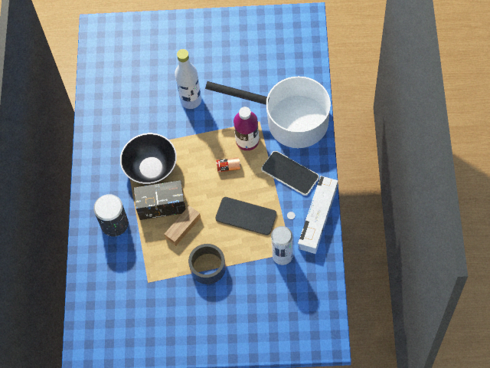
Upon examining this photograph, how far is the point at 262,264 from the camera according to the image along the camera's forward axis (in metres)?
2.712

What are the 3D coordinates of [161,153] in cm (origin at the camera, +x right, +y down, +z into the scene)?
(-22.4, -8.2, 285.3)

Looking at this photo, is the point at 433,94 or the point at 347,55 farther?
the point at 347,55

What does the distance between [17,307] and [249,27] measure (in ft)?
3.341

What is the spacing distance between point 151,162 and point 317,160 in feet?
1.466

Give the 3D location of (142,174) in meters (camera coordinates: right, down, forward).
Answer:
(-0.274, -0.026, 2.836)

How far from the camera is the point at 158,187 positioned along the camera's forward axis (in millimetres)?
2740

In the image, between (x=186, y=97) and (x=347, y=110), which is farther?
(x=347, y=110)

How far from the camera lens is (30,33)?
9.818 feet

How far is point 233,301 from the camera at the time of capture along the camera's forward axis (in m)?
2.671

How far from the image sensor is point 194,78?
280.3cm

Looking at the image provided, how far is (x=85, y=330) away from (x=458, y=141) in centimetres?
152.7

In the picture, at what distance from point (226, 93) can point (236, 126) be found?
10.8cm

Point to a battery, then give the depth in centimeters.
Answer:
(228, 165), 280.6 centimeters

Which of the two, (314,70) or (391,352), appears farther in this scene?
(391,352)

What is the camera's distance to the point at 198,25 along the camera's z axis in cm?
304.3

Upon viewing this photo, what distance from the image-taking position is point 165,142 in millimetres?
2833

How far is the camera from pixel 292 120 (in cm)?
288.7
